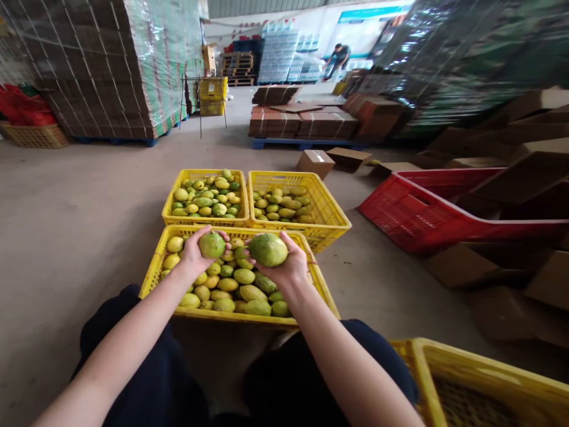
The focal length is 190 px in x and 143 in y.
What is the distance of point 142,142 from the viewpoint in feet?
5.072

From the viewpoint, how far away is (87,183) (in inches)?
37.50

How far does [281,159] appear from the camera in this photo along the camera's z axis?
1.829 meters

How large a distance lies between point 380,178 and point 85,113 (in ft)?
8.639

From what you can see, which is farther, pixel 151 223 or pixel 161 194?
pixel 161 194

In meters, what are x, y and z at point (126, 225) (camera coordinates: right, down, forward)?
(-0.801, 0.095, 0.783)

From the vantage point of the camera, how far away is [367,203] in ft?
4.770

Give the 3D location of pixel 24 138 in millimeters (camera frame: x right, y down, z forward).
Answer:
(-2559, -1074, 1000)

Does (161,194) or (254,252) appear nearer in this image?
(254,252)

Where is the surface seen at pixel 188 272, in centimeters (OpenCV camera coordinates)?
(-15.4, 13.8, 29.6)

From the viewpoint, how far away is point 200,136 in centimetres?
192.3

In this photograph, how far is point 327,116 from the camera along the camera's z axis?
1.959m

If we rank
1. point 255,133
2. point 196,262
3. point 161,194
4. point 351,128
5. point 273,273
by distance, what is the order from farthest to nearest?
point 351,128
point 255,133
point 161,194
point 273,273
point 196,262

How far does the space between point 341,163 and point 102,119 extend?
2.195 m

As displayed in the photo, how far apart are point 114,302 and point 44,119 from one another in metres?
2.512

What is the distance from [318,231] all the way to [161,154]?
1.565 m

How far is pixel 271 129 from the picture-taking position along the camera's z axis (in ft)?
5.838

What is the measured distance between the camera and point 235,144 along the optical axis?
1913 mm

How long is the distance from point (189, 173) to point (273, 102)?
6.035 ft

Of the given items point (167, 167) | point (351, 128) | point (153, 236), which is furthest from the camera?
point (351, 128)

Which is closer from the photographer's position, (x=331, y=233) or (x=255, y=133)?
(x=331, y=233)

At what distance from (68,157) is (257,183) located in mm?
1965

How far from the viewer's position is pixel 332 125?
1.956 m
